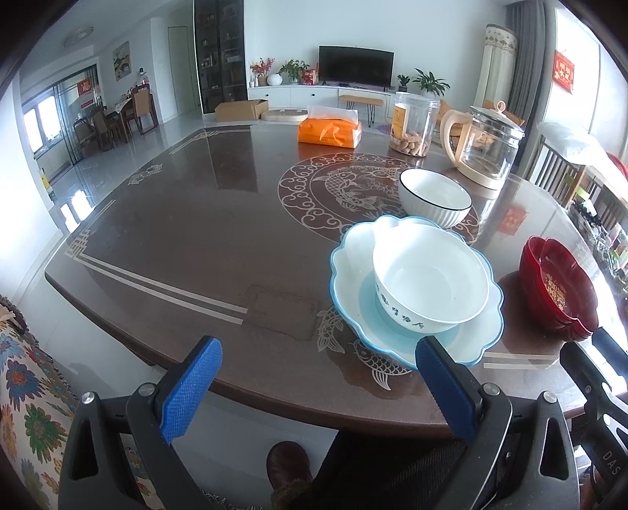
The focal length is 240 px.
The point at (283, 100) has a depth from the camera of 242.6 centimeters.
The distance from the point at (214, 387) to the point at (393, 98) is 297.1 centimeters.
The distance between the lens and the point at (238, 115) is 235.9 centimeters.
